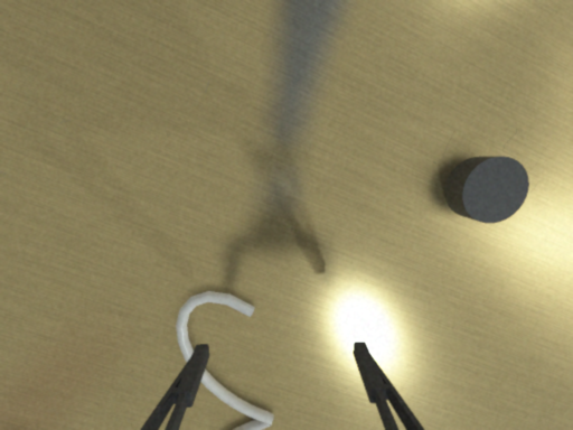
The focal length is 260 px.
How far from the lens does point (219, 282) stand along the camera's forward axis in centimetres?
16.6

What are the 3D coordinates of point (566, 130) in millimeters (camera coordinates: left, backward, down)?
(-168, -153, -51)

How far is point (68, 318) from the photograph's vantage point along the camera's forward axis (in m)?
0.168

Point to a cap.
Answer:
(487, 188)

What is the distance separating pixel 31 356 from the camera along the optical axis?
173 millimetres

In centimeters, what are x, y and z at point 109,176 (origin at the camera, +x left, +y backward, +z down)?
(10.3, -14.9, -2.3)

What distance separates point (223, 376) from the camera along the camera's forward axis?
0.182m

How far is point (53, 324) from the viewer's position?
168mm

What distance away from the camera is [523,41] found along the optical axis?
0.466 feet

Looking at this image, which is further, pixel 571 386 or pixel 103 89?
pixel 571 386

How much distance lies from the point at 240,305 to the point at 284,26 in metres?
0.163

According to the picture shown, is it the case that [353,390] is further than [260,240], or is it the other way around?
[353,390]

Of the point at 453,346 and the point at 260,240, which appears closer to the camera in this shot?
the point at 260,240

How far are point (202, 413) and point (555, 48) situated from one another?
323 mm

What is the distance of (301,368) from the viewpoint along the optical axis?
18.3 centimetres

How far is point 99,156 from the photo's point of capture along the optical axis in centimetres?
14.7

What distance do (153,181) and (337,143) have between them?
11.0cm

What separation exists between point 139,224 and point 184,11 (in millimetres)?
119
